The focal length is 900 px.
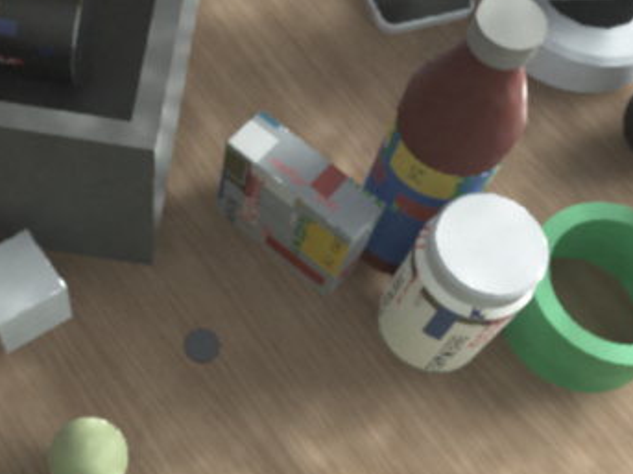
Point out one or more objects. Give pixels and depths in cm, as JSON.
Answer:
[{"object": "coin", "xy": [202, 345], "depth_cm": 49.2}, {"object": "bottle", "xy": [453, 124], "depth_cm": 41.7}]

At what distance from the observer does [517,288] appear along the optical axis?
0.43 meters

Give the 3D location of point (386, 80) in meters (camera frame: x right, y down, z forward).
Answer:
(0.045, -0.102, 0.604)

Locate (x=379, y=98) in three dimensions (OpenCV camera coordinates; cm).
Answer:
(4.0, -8.9, 59.6)

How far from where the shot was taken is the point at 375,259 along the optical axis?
0.53 meters

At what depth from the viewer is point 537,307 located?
49.0cm

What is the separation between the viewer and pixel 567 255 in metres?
0.56

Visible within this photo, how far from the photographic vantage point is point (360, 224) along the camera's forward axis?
0.47 meters

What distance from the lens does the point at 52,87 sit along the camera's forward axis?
1.815ft

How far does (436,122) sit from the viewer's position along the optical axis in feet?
1.38

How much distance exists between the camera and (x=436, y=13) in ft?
2.06
